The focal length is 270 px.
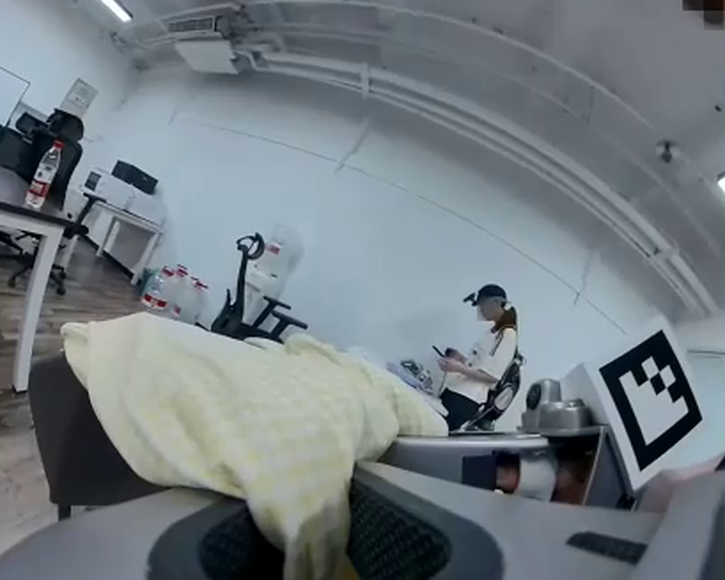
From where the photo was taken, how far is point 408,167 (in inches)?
96.61

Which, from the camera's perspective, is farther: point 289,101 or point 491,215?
point 289,101

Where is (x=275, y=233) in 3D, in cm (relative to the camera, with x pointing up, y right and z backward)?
(49.8, -72.2, -220.3)

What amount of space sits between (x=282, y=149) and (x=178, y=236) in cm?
144.2

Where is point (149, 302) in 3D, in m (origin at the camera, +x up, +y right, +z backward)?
(-0.046, -1.725, -1.782)

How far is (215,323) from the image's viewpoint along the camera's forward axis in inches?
61.38

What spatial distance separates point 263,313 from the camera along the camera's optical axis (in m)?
2.018

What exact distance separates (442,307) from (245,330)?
5.049 ft

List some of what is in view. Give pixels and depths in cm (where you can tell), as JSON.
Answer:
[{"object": "cloth", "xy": [265, 431]}, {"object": "chair", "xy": [85, 451], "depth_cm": 18.7}]

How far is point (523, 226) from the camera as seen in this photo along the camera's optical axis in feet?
7.582

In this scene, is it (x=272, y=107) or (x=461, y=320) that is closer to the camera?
(x=461, y=320)

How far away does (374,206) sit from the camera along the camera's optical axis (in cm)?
239.3

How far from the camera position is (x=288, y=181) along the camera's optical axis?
2498 mm

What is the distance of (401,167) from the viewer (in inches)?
96.69

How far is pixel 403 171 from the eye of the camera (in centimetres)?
244.9

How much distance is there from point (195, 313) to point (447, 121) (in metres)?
2.692

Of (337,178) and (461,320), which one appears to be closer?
(461,320)

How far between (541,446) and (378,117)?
306.9cm
